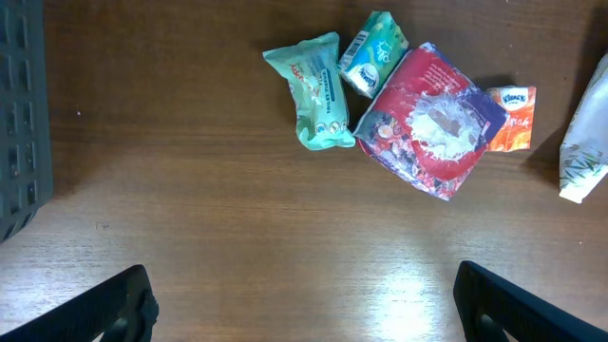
Which is at less depth: the point at <581, 307> or the point at <16, 51>? point at <16, 51>
Which is at less depth: the point at <475, 144> or the point at <361, 197>? point at <475, 144>
Which is at less depth: the point at <556, 72> or the point at <595, 273>? point at <556, 72>
In this picture, how far from the camera is the point at <422, 308> (cm)? 43.1
Estimate the distance that separates the point at <595, 273> and the point at <361, 197>. I need it in cm. 39.2
Could you tell me how far apart the point at <556, 72> and the point at <475, 144> really are (cm)? 18.5
Give an estimate of the distance between the point at <16, 51> and the point at <422, 308>. I need it in cm. 53.9
